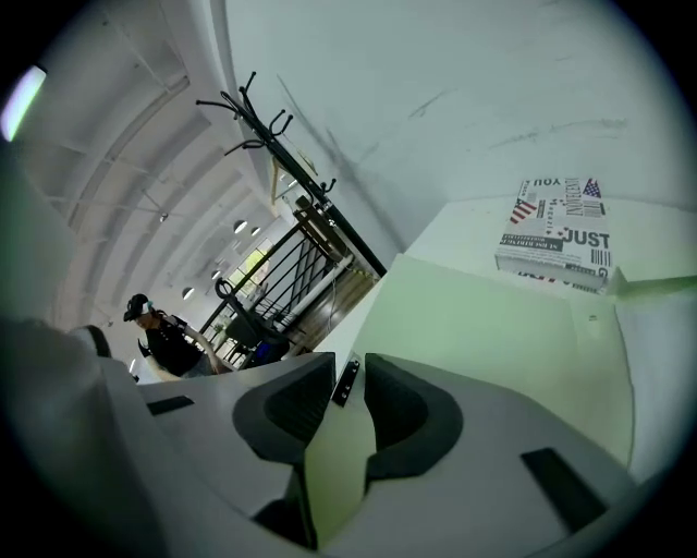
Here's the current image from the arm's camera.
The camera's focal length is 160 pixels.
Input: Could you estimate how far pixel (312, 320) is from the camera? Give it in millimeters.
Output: 2136
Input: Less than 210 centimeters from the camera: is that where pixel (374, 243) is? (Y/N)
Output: Y.
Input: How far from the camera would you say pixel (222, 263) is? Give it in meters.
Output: 4.924
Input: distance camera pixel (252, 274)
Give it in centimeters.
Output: 231.7
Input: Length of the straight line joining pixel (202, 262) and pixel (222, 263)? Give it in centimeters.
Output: 74.1
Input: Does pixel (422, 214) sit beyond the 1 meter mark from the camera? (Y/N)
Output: N.
